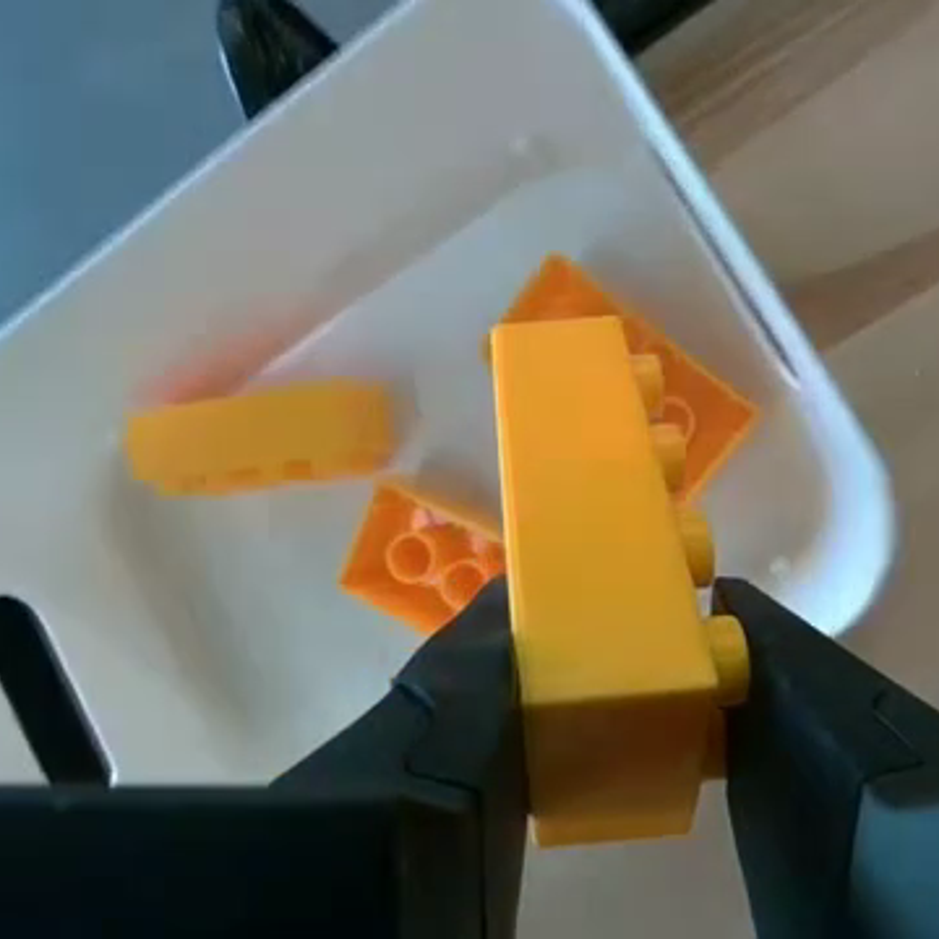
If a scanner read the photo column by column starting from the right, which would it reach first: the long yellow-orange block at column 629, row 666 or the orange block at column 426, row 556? the long yellow-orange block
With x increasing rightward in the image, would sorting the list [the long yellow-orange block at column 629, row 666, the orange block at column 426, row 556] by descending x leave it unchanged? yes
